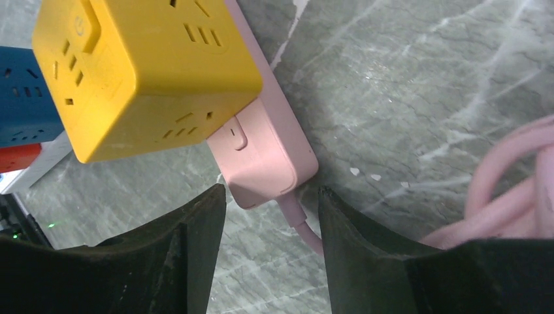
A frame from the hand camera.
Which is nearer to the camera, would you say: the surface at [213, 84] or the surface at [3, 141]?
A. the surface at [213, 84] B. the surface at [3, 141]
A

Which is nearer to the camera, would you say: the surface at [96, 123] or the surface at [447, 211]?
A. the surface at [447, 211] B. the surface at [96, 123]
B

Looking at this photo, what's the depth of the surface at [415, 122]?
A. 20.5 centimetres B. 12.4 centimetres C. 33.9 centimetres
B

